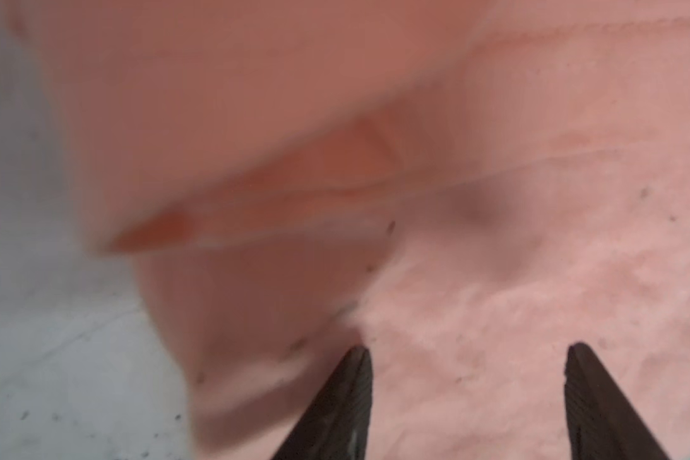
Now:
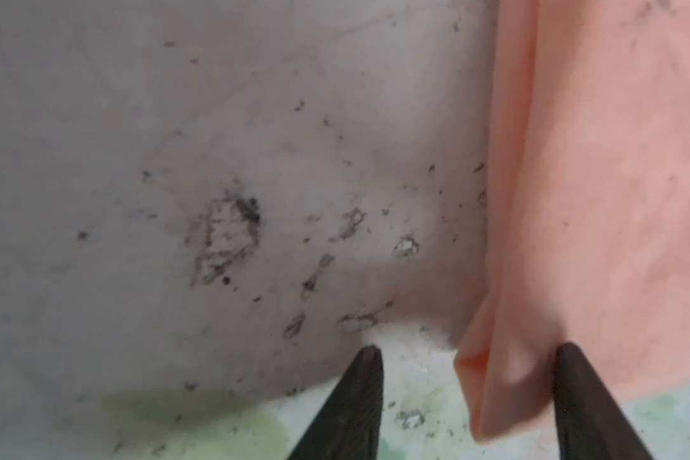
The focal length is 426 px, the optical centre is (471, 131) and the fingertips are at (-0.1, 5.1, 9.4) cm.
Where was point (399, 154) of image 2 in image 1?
[140, 417]
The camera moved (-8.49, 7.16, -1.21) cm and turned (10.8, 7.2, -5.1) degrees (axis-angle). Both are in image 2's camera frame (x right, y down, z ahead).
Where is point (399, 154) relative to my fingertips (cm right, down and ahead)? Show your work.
In image 1: (140, 417)
Lens distortion: small
With the camera's turn undone = (140, 417) rotated by (-10.8, -7.2, 5.1) degrees = (-66, 560)
Shift in x = -66 − 399 = -465 px
Pixels from centre = -66 − 471 = -537 px
Depth = (focal length × move right − pixels from centre × move ahead) ÷ shift = (426 × (-8.49) − (-537) × (-1.21)) ÷ (-465) = (-3616.74 − 649.77) ÷ (-465) = -4266.51 ÷ (-465) = 9.2 cm
Right of the camera = (x − centre x) × depth ÷ focal length = (399 − 471) × 9.2 ÷ 426 = -1.6 cm
Down from the camera = (y − centre y) × depth ÷ focal length = (154 − 131) × 9.2 ÷ 426 = 0.5 cm
From the fingertips = (right, down, depth) − fingertips = (-1.6, 0.5, 9.2) − (-0.1, 5.1, 9.4) = (-1.5, -4.6, -0.2) cm
Would the fingertips close on that exact spot? no
